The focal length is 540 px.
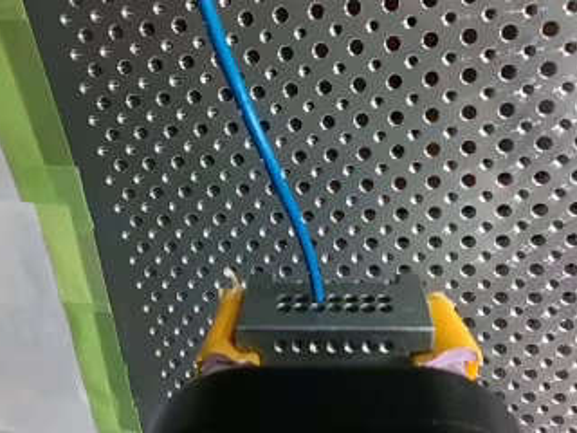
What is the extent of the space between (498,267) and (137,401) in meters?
0.305

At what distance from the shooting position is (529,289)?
33.3 centimetres

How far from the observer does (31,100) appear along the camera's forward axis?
0.361 metres

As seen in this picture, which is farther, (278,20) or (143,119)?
(143,119)

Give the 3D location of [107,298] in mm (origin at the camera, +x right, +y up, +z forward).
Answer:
(-134, -61, 414)

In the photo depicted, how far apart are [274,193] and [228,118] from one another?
55 millimetres

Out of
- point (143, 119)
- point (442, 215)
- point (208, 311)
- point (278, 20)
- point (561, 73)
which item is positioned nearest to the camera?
point (561, 73)

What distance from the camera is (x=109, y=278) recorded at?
1.332ft

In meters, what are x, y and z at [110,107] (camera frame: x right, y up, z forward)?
(-0.110, 0.068, 0.350)

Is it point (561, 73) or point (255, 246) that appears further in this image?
point (255, 246)

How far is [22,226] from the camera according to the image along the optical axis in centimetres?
40.6

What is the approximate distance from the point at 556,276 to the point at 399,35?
0.572ft

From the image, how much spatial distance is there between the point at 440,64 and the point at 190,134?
0.156 metres

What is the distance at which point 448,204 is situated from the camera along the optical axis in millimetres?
323

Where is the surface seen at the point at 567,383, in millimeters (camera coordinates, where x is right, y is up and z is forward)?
(188, -113, 354)

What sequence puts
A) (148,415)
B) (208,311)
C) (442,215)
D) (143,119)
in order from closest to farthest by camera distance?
(442,215) → (143,119) → (208,311) → (148,415)

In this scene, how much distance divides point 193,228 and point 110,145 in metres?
0.074

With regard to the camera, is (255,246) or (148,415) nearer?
(255,246)

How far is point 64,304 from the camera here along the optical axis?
427 mm

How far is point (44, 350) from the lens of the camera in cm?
45.7

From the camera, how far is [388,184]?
32.7 cm

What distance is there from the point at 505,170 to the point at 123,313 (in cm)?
28.9

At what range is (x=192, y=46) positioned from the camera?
322 mm
